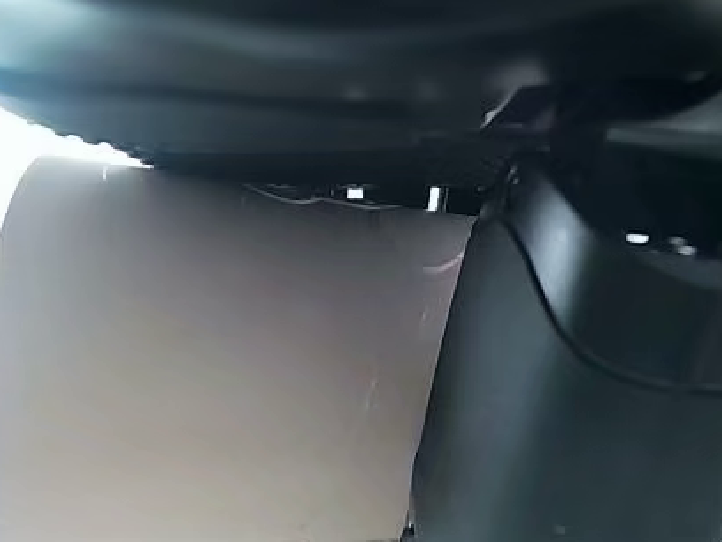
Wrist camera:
farther from camera (the surface at <367, 2> vs the surface at <262, 523>) = The surface at <262, 523>
Euclidean the surface at <413, 216>–the surface at <468, 153> = 0.024 m
depth of the surface at <468, 153> = 0.071 m
